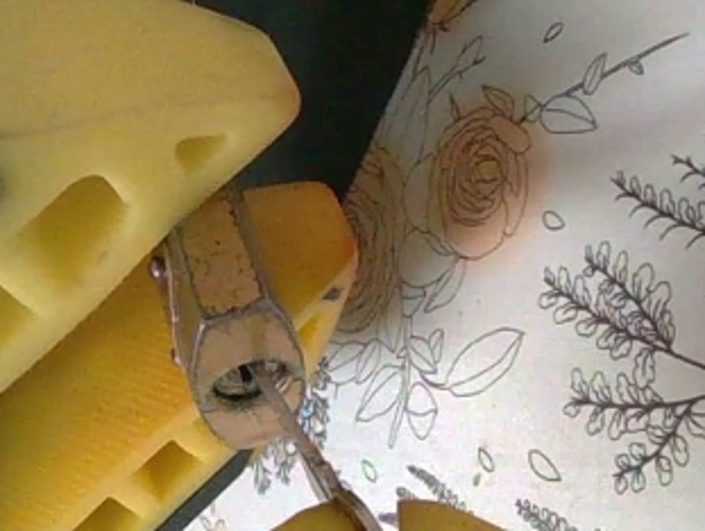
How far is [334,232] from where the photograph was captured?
4.74 inches

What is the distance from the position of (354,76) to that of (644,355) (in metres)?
0.079

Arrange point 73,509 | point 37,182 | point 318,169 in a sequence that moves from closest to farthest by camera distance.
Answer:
point 37,182 < point 73,509 < point 318,169

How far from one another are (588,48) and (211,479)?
8.4 cm

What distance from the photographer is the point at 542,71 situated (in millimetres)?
139

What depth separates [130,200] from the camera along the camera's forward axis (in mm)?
88

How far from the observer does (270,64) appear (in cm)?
9.9

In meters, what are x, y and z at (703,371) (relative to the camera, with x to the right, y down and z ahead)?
(0.044, 0.013, 0.111)

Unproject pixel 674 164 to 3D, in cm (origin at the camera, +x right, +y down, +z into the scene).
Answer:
(4.3, -1.4, 11.7)

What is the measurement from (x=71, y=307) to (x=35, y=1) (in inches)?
1.24

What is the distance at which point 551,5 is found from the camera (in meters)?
0.139

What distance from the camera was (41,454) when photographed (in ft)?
0.368

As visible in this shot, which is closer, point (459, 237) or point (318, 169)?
point (459, 237)

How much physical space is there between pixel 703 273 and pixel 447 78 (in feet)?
0.216

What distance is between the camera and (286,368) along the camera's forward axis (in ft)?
0.319

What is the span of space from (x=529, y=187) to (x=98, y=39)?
76 millimetres

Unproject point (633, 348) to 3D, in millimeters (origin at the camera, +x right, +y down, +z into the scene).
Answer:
(38, 11, 121)

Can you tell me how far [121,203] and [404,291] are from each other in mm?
87

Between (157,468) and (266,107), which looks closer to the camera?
(266,107)

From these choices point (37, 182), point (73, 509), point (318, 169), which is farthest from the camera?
point (318, 169)

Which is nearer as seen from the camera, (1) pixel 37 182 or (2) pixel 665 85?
(1) pixel 37 182

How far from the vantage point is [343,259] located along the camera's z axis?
0.389 feet

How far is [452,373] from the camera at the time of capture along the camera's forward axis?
6.07 inches
